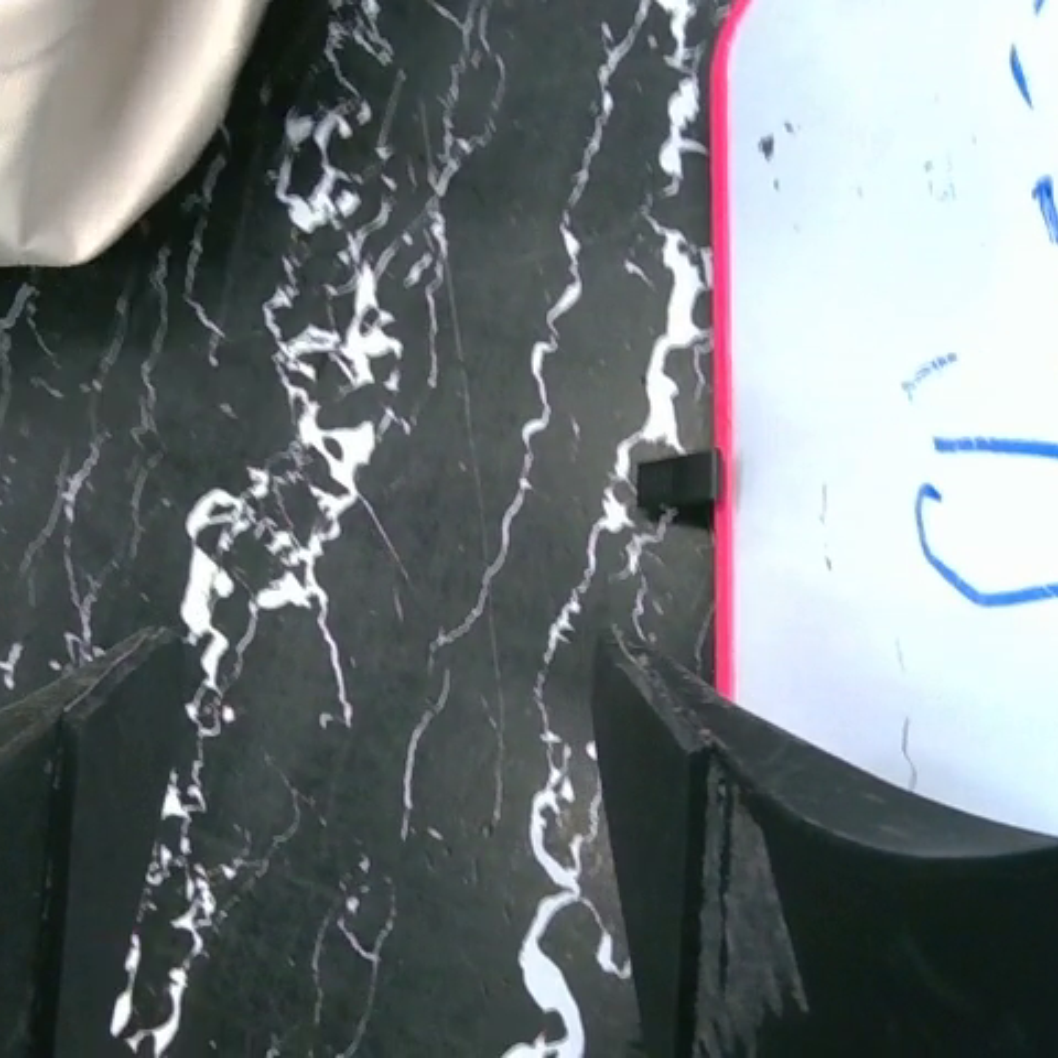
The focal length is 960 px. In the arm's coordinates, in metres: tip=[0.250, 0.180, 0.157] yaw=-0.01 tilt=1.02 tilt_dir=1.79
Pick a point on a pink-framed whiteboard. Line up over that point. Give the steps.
Pink-framed whiteboard: at (997, 331)
Going straight down, the gripper lands at: (568, 647)
Gap right in the image: about 0.098 m
Gap up in the image: about 0.057 m
Image right, in the arm's axes = (cos(yaw), sin(yaw)) = (cos(-0.01), sin(-0.01)) = (1.000, -0.010)
Image up, in the arm's axes = (-sin(yaw), cos(yaw)) = (0.010, 1.000)
Move = gap right * image right + gap up * image up = 0.098 * (1.000, -0.010) + 0.057 * (0.010, 1.000) = (0.099, 0.056) m
New position = tip + move = (0.250, 0.180) + (0.099, 0.056) = (0.349, 0.236) m
Distance to move = sqrt(0.099^2 + 0.056^2) = 0.114 m
Lined up to begin with (within 0.02 m)? 0.114 >= 0.02, so no
